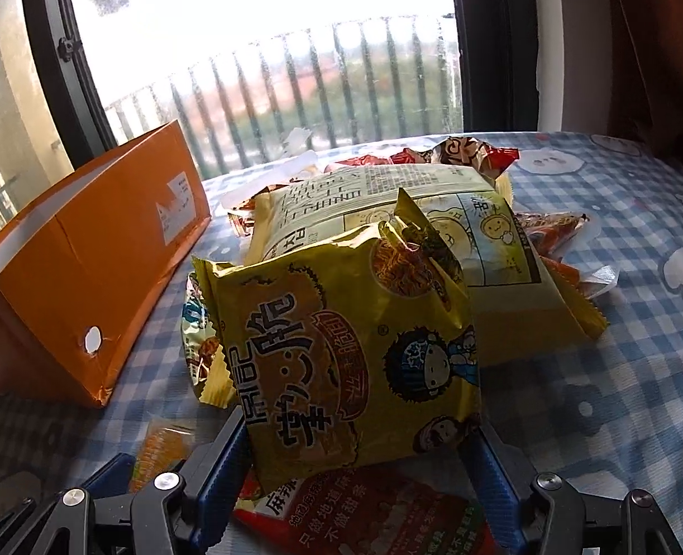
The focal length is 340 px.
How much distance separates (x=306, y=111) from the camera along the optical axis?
184.0 centimetres

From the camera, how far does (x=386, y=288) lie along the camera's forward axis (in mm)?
99

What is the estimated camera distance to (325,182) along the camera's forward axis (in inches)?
7.42

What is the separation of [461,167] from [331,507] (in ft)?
0.598

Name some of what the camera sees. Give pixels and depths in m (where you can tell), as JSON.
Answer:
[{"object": "large pale-yellow chip bag", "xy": [416, 220], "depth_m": 0.106}, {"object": "blue-and-white checked cloth", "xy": [667, 377]}, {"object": "flat red snack sachet", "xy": [388, 544], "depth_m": 0.093}]

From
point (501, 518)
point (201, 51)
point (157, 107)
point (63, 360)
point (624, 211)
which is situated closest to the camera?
point (501, 518)

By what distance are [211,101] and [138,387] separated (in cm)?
203.5

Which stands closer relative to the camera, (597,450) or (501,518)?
(501,518)

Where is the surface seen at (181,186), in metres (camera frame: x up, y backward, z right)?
(0.087, -0.287, -0.147)

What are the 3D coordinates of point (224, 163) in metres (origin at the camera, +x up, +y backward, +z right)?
(0.741, -2.033, -0.742)

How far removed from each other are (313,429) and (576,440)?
117mm

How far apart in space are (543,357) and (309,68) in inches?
77.56

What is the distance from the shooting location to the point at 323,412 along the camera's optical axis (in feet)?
0.311

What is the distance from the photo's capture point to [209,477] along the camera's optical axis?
72mm

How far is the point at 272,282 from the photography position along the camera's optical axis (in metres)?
0.104

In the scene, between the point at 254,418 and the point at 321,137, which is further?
the point at 321,137

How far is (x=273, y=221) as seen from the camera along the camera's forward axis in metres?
0.190

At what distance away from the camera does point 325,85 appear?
1.737 m
